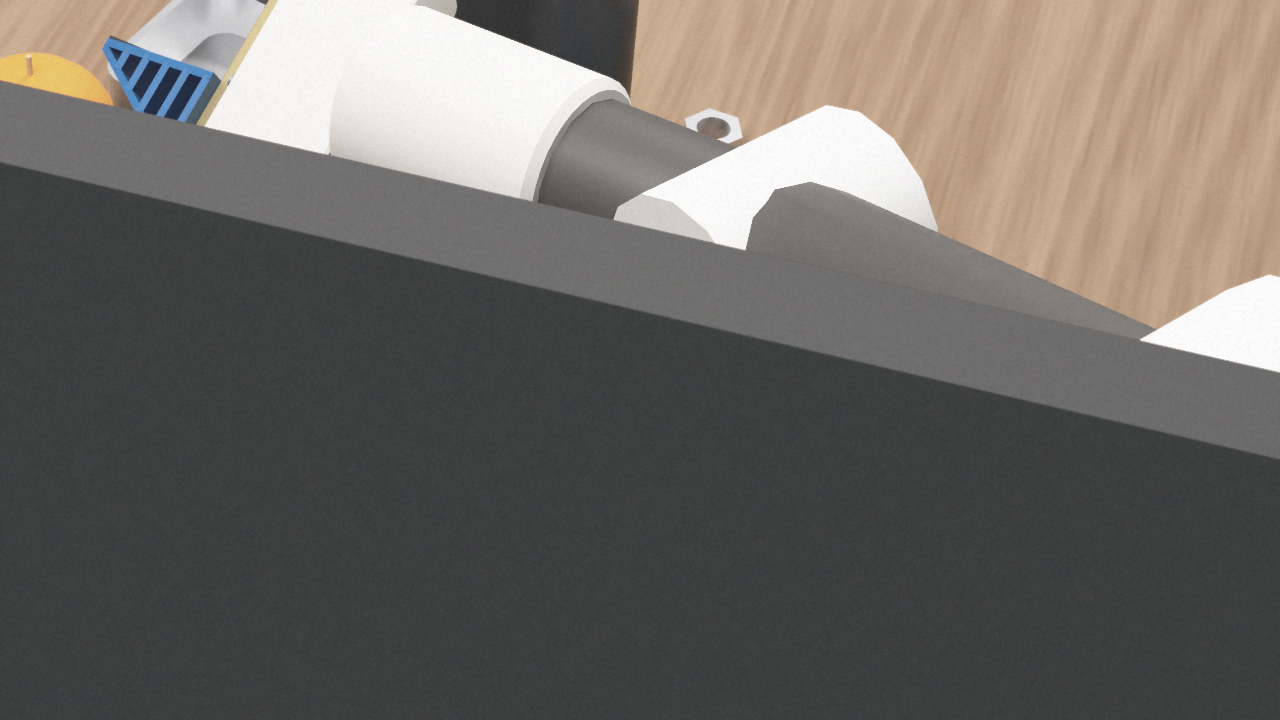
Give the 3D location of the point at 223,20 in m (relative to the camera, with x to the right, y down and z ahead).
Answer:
(-0.203, -0.166, 1.455)

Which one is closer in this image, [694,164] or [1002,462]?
[1002,462]

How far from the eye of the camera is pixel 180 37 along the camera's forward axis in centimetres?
143.2

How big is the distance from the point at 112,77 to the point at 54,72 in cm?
5.3

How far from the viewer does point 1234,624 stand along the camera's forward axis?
1.599 feet

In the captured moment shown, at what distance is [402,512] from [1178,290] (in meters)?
0.906

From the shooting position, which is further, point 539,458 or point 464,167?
point 464,167

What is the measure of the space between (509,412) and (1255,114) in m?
1.042

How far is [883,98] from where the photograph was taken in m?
1.466

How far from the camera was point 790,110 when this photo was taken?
4.769 feet

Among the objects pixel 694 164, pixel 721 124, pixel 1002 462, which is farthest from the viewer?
pixel 721 124

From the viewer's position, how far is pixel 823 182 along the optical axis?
0.891 meters

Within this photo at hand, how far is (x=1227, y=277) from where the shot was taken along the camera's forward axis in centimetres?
138.7

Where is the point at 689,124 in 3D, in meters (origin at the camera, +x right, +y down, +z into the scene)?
(0.024, -0.112, 1.418)

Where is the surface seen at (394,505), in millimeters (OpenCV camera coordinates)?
(-43, 25, 521)

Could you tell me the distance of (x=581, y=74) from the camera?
935 mm

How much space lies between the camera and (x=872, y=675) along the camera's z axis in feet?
1.700

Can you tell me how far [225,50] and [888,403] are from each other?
101.7 cm

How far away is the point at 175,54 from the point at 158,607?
90.8 cm

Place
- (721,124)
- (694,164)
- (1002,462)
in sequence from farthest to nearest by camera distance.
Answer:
(721,124)
(694,164)
(1002,462)

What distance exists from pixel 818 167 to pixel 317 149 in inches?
6.77

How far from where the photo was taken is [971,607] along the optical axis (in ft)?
1.642
